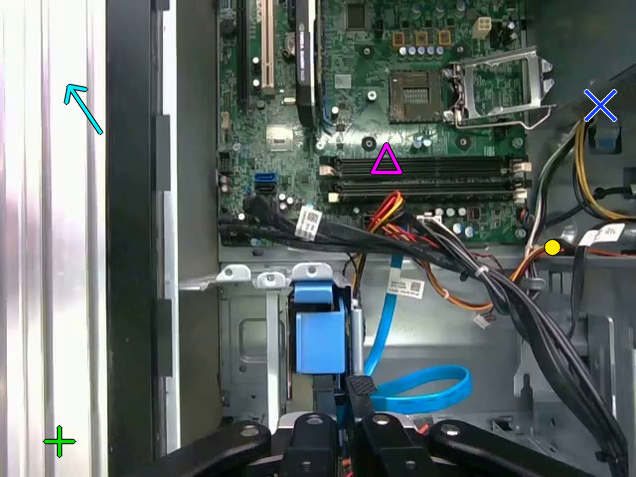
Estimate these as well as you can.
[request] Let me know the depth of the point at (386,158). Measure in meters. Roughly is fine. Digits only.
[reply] 0.31
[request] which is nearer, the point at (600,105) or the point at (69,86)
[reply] point at (600,105)
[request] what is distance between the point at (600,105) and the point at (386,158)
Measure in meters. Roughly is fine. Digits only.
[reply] 0.15
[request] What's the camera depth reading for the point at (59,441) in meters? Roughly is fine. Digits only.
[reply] 0.33
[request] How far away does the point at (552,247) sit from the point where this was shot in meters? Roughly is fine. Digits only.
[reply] 0.28
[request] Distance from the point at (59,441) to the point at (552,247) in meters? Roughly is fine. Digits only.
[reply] 0.43
